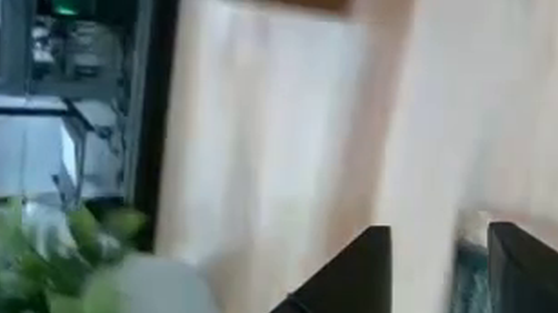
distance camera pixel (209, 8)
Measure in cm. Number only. 38.3
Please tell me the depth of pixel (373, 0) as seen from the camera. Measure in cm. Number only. 24.8
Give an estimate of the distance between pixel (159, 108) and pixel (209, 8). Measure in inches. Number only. 3.4
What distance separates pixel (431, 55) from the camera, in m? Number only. 0.219
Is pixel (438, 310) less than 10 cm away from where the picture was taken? No.
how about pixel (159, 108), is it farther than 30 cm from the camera Yes.
